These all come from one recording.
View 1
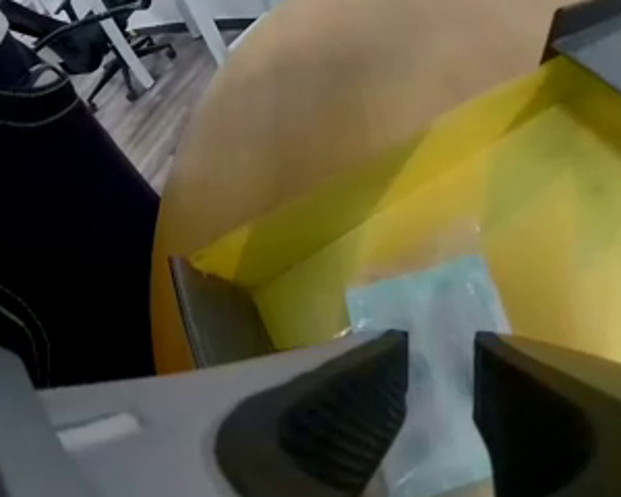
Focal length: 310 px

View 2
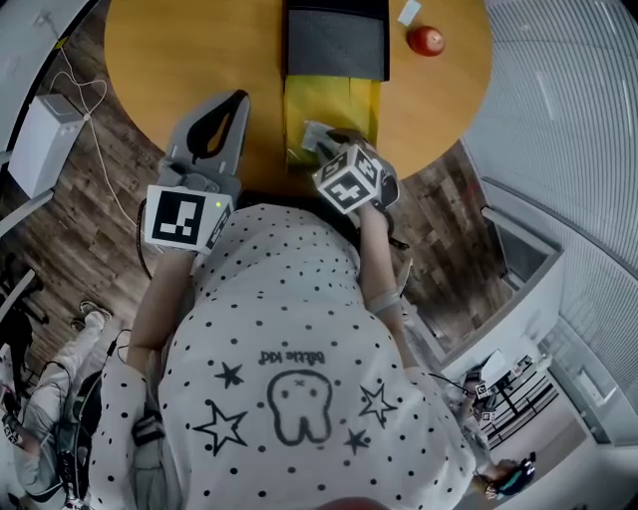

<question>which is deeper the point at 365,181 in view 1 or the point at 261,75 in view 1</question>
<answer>the point at 261,75 in view 1</answer>
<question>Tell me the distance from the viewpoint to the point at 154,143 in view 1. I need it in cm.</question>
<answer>159.2 centimetres</answer>
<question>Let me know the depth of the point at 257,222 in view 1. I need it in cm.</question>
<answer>14.3 centimetres</answer>
